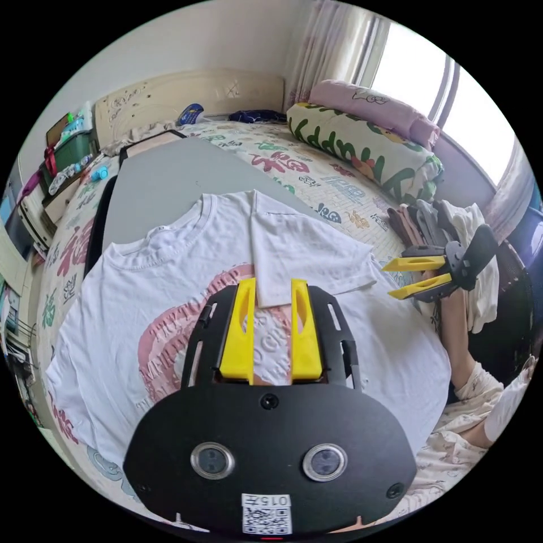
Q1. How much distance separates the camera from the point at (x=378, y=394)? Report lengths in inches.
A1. 12.7 in

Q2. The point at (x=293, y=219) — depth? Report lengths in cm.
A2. 60.3 cm

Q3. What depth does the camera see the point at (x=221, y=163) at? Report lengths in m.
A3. 0.835 m

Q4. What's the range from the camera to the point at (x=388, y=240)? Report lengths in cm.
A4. 71.7 cm

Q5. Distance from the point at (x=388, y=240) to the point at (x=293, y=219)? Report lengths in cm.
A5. 55.9 cm

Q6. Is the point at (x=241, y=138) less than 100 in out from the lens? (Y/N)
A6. Y

